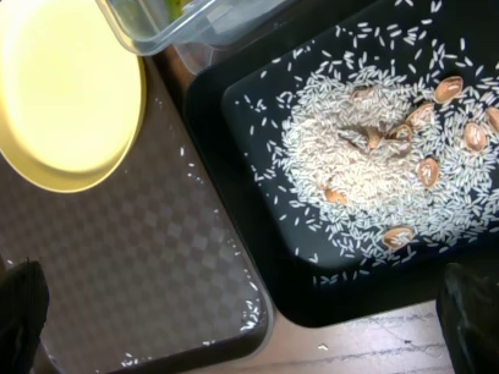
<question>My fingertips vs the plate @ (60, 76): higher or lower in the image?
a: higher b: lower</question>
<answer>b</answer>
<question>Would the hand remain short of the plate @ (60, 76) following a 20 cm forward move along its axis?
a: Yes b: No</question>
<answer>a</answer>
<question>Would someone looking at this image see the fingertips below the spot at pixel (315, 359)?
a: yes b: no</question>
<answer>b</answer>
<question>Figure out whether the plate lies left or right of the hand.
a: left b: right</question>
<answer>a</answer>
